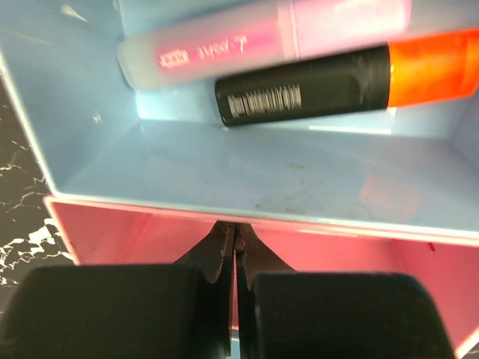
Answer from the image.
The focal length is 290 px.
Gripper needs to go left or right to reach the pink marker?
Right.
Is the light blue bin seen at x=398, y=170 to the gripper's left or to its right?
Right.
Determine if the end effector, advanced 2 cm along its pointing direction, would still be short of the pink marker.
Yes.
